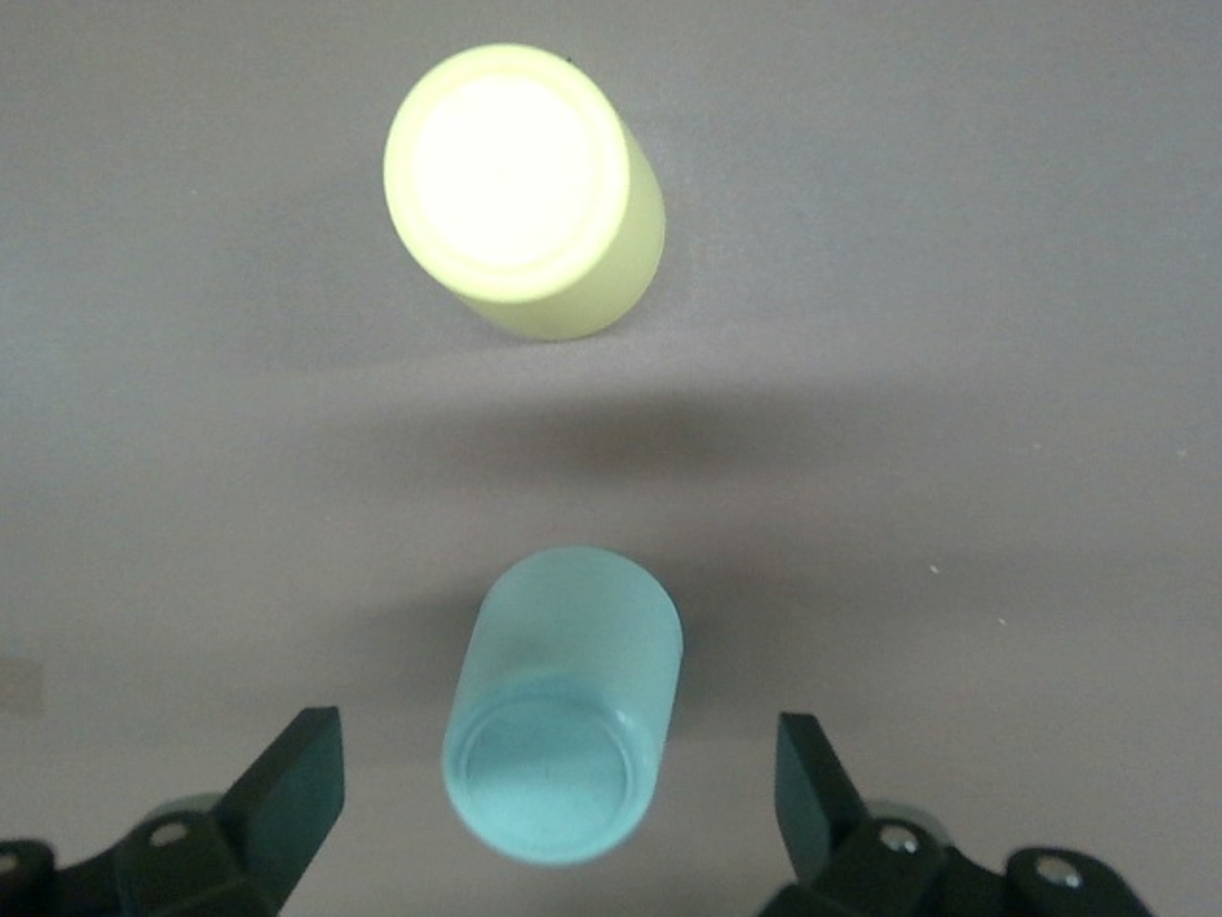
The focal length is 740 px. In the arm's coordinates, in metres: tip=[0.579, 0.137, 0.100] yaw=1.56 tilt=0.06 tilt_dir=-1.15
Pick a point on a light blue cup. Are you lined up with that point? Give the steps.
Light blue cup: pixel (569, 667)
Where the gripper would land: (576, 686)
Gap right in the picture ~ -0.002 m
Gap up in the picture ~ 0.002 m
Picture right, in the arm's axes = (cos(yaw), sin(yaw)) = (cos(1.56), sin(1.56)) = (0.011, 1.000)
Picture up, in the arm's axes = (-sin(yaw), cos(yaw)) = (-1.000, 0.011)
Move = gap right * picture right + gap up * picture up = -0.002 * (0.011, 1.000) + 0.002 * (-1.000, 0.011) = (-0.002, -0.002) m
Goal = tip + move = (0.579, 0.137) + (-0.002, -0.002) = (0.577, 0.135) m
Length of the move = sqrt((-0.002)**2 + (-0.002)**2) = 0.003 m
Lined up (within 0.02 m)? 0.003 < 0.02, so yes
